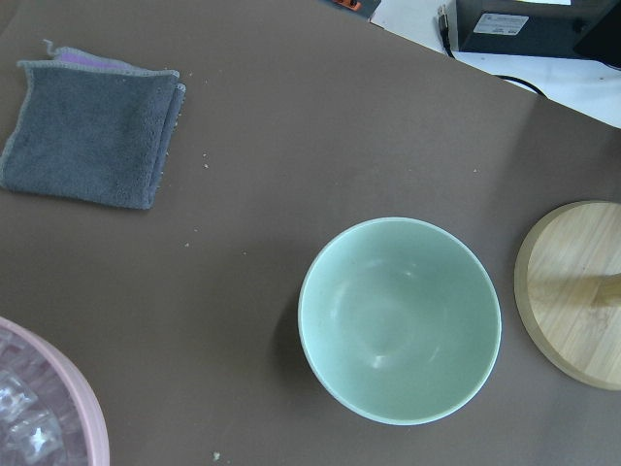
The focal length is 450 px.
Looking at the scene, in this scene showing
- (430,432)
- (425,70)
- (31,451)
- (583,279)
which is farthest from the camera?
(425,70)

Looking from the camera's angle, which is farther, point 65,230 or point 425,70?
point 425,70

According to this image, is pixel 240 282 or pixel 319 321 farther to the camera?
pixel 240 282

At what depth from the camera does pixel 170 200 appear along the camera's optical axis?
36.6 centimetres

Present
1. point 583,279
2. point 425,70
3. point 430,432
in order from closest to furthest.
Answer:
point 430,432, point 583,279, point 425,70

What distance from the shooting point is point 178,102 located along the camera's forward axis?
15.00 inches

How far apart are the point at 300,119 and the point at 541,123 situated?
215 mm

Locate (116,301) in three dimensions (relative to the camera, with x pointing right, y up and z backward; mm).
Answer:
(-149, -54, -344)

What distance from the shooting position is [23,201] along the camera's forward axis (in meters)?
0.36

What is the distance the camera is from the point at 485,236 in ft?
1.21

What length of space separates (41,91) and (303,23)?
0.23 meters

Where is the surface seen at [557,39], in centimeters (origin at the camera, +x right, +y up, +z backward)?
(27.6, 21.6, -50.2)

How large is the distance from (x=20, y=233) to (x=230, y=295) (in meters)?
0.17

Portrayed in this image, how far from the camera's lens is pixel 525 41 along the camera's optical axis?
50.5 cm

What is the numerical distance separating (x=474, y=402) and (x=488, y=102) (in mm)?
255

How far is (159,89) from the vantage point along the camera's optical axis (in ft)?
1.22

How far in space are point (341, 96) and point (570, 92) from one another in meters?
0.30

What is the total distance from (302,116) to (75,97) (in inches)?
7.50

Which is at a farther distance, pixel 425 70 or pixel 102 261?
pixel 425 70

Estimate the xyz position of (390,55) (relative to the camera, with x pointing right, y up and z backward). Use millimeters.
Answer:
(72, 160, -409)

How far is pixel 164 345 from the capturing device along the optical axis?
33.7cm

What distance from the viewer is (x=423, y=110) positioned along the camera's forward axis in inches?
15.62

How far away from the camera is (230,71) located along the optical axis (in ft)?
1.31
